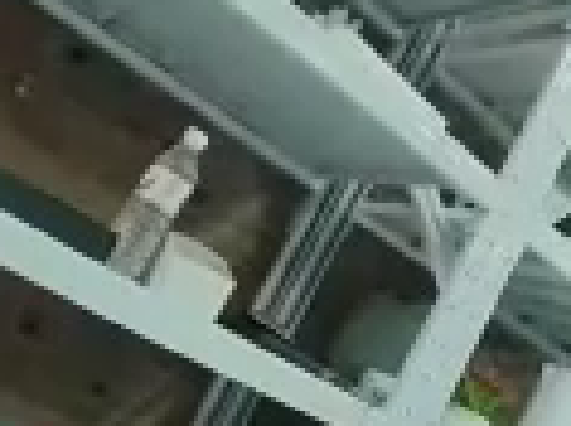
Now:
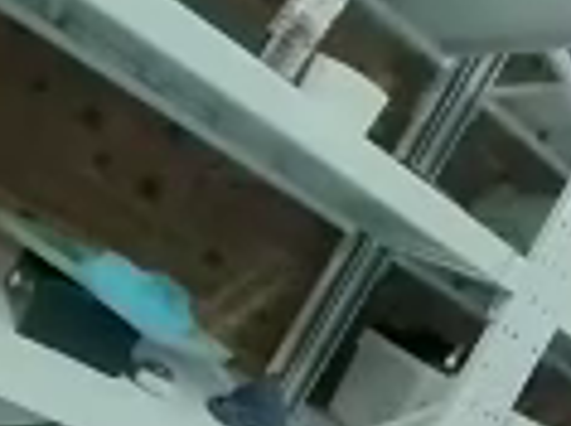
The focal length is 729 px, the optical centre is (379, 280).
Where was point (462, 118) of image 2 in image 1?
[335, 234]
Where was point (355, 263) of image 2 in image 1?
[229, 400]
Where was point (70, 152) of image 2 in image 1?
out of view
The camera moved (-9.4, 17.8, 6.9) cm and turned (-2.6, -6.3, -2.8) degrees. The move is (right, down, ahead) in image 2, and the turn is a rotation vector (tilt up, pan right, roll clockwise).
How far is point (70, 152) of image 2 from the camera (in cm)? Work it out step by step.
In image 1: out of view, so can't triangulate
Depth by eye ≈ 127.5 cm
